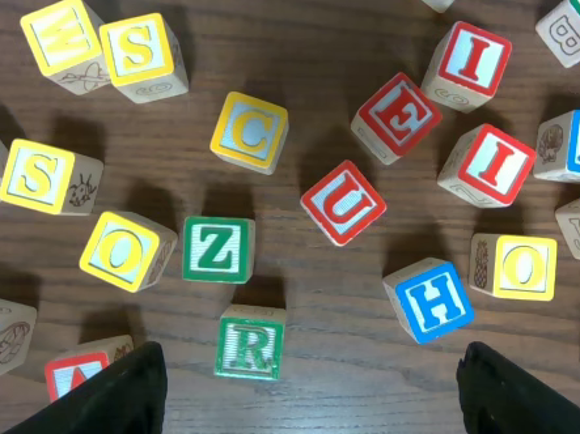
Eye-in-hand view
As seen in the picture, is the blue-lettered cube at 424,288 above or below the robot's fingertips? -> Above
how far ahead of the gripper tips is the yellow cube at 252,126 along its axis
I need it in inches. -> 5 inches
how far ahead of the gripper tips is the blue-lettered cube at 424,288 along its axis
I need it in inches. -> 4 inches
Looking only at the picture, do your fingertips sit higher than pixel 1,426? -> Yes
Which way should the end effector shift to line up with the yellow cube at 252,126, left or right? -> Left
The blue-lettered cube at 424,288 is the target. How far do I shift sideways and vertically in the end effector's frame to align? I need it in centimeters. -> 5 centimeters right, then 4 centimeters down
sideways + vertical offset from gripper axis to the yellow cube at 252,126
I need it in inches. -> 1 inch left, then 1 inch up
